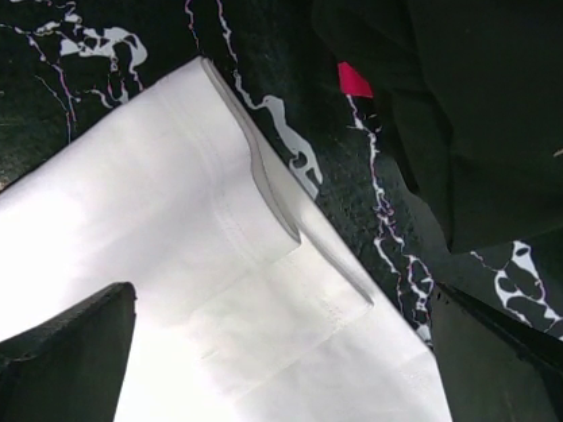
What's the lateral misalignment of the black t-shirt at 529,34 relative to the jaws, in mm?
59 mm to the right
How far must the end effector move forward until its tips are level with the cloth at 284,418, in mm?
22 mm
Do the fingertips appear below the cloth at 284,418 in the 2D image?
no
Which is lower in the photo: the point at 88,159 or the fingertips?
the fingertips
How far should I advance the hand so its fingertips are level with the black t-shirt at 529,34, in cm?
3.2 cm
